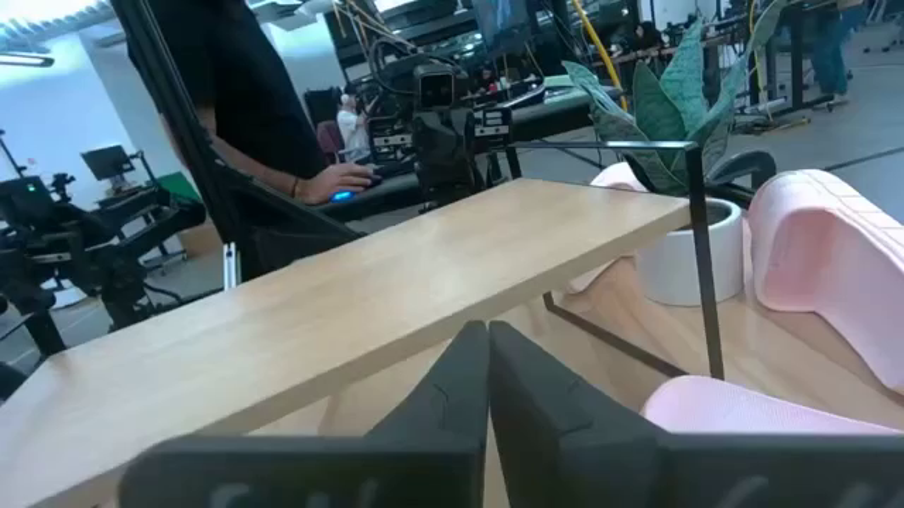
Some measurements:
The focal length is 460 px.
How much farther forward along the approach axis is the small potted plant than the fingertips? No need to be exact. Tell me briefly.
The small potted plant: 32 cm.
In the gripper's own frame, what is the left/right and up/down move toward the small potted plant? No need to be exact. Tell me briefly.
Slide 19 cm right and 3 cm up.
